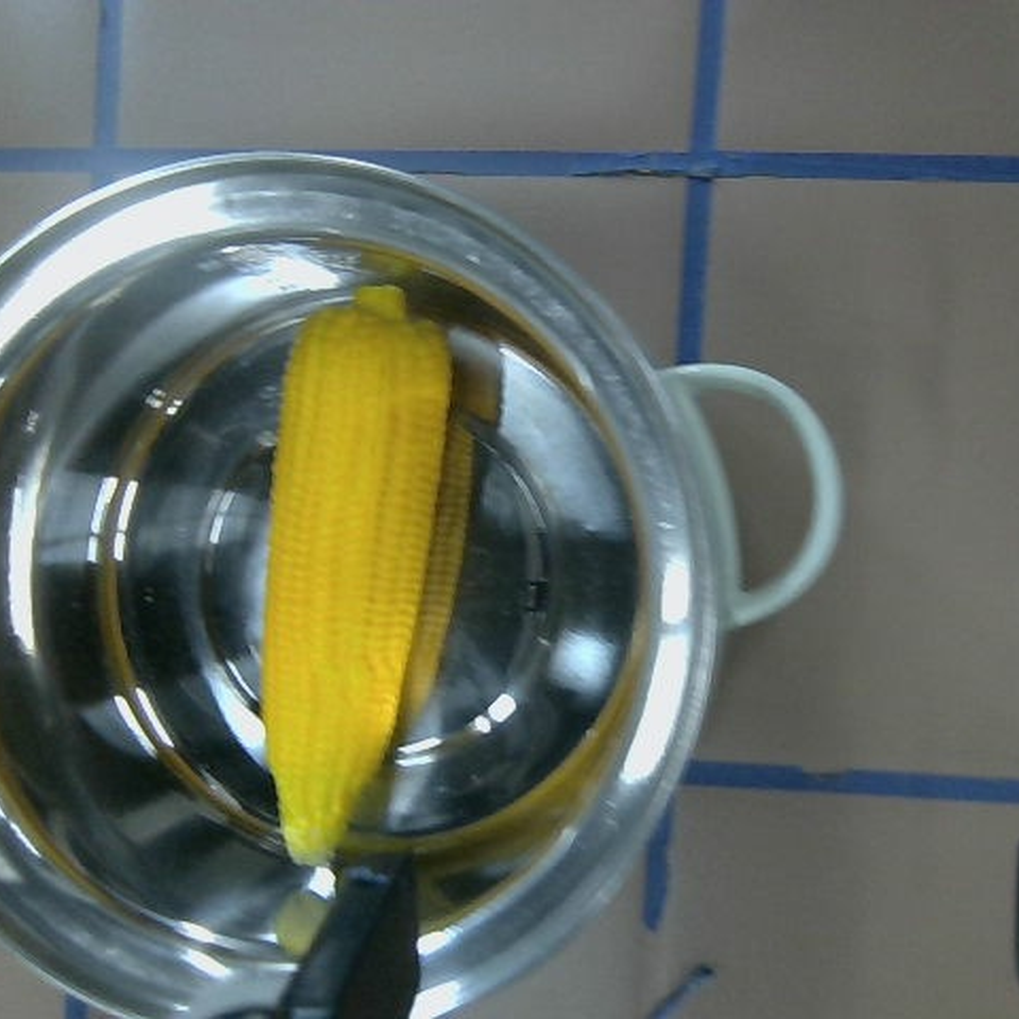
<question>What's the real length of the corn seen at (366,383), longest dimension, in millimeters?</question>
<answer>approx. 186 millimeters</answer>
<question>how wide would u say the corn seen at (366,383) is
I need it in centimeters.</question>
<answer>approx. 4.7 centimeters</answer>
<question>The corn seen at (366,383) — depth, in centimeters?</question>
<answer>approx. 29.7 centimeters</answer>
